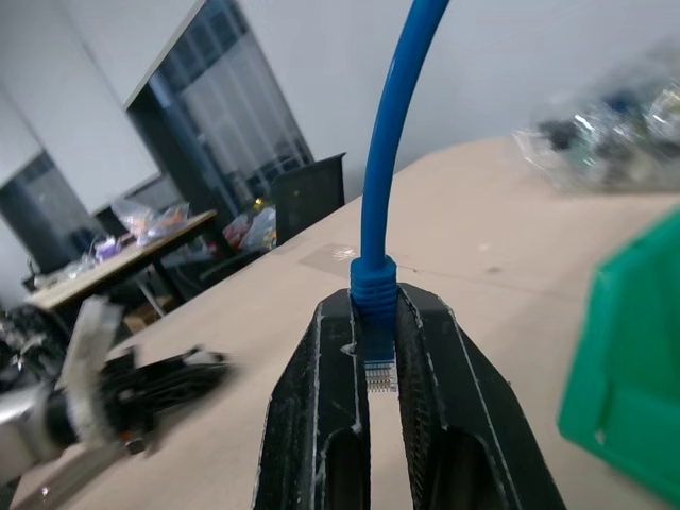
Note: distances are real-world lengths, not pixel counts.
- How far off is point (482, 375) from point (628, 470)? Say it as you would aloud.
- four inches
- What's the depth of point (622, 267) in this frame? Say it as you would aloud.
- six inches
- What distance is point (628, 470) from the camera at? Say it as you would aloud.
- five inches
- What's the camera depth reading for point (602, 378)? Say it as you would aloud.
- five inches
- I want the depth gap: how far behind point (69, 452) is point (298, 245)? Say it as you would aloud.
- eleven inches
